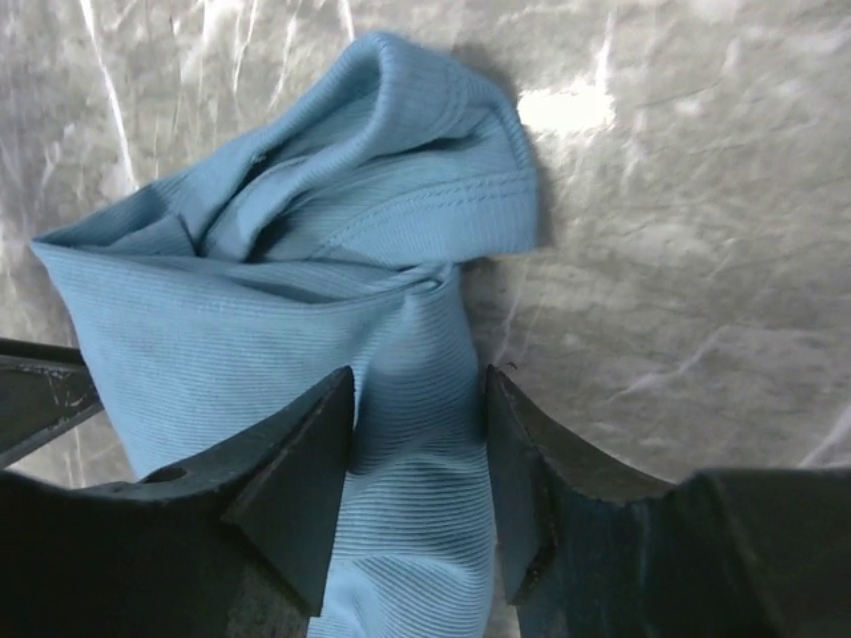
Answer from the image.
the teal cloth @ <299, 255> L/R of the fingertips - Left.
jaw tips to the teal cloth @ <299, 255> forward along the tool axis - 33 millimeters.
